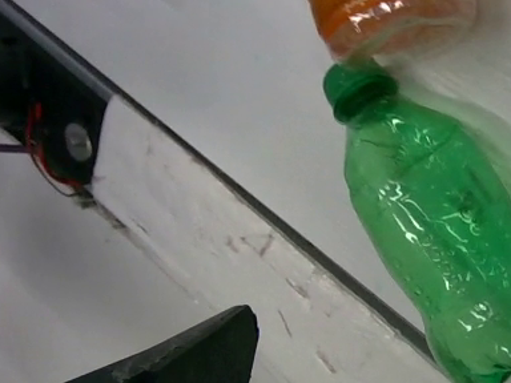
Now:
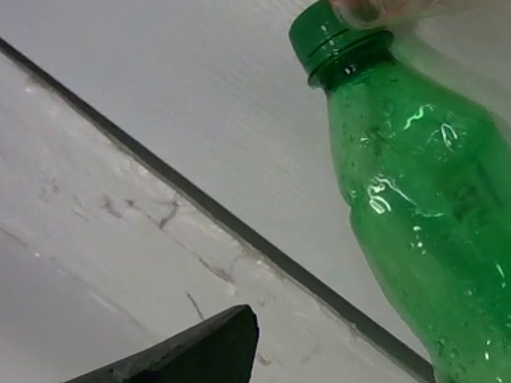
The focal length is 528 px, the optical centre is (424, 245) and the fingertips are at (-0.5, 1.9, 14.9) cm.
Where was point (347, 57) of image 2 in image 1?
[357, 94]
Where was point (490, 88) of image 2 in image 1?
[468, 108]
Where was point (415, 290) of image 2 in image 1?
[407, 261]
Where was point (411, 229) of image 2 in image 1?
[399, 211]
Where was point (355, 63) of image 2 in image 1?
[363, 98]
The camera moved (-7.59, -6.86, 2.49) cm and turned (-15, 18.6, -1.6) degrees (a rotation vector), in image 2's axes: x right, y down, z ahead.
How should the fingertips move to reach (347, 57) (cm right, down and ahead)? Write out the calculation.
Same point in image 1: (357, 94)
Lens distortion: small
With the camera's turn undone = (357, 94) rotated by (15, -18.6, 1.6) degrees = (153, -106)
Shift in x = 153 - 347 = -194 px
Pixels from centre = 153 - 424 = -271 px
Depth = (focal length * move right - pixels from centre * move ahead) / shift = (528 * (-7.59) - (-271) * 2.49) / (-194) = (-4007.52 - (-674.79)) / (-194) = -3332.73 / (-194) = 17.2 cm
Right of the camera = (x - centre x) * depth / focal length = (347 - 424) * 17.2 / 528 = -2.5 cm
Down from the camera = (y - centre y) * depth / focal length = (57 - 245) * 17.2 / 528 = -6.1 cm
Offset = (right, down, depth) - fingertips = (-2.5, -6.1, 17.2) - (-0.5, 1.9, 14.9) = (-2.0, -8.0, 2.3) cm
Between the fingers? no
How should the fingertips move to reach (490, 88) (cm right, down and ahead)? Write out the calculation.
Same point in image 1: (468, 108)
Lens distortion: small
With the camera's turn undone = (468, 108) rotated by (15, -18.6, 1.6) degrees = (295, -63)
Shift in x = 295 - 490 = -195 px
Pixels from centre = 295 - 424 = -129 px
Depth = (focal length * move right - pixels from centre * move ahead) / shift = (528 * (-7.59) - (-129) * 2.49) / (-195) = (-4007.52 - (-321.21)) / (-195) = -3686.31 / (-195) = 18.9 cm
Right of the camera = (x - centre x) * depth / focal length = (490 - 424) * 18.9 / 528 = 2.4 cm
Down from the camera = (y - centre y) * depth / focal length = (88 - 245) * 18.9 / 528 = -5.6 cm
Offset = (right, down, depth) - fingertips = (2.4, -5.6, 18.9) - (-0.5, 1.9, 14.9) = (2.9, -7.5, 4.0) cm
Between the fingers? no
